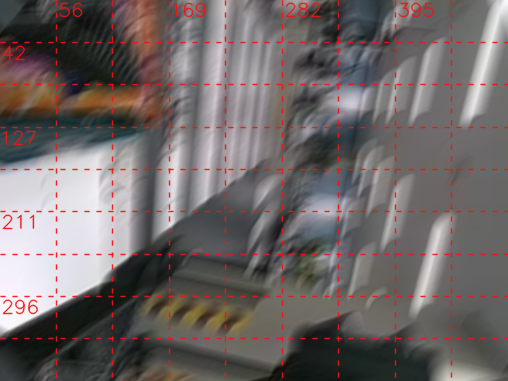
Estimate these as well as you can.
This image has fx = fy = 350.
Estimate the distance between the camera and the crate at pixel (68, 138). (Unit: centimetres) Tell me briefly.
37 centimetres.
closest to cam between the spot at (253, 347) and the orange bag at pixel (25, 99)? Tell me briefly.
The orange bag at pixel (25, 99) is closer.
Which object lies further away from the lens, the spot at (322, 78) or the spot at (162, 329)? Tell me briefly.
The spot at (322, 78) is further away.
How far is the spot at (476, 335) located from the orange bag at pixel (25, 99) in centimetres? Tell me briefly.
Estimated: 334 centimetres.
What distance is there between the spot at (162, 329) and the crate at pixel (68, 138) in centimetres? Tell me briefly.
They're about 265 centimetres apart.
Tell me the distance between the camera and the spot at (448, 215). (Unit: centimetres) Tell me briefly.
The camera is 386 centimetres from the spot at (448, 215).
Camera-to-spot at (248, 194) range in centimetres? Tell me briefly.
I'd say 587 centimetres.
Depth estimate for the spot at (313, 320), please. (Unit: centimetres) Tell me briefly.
Roughly 270 centimetres from the viewpoint.
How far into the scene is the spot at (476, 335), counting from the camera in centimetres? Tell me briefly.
Close to 268 centimetres.
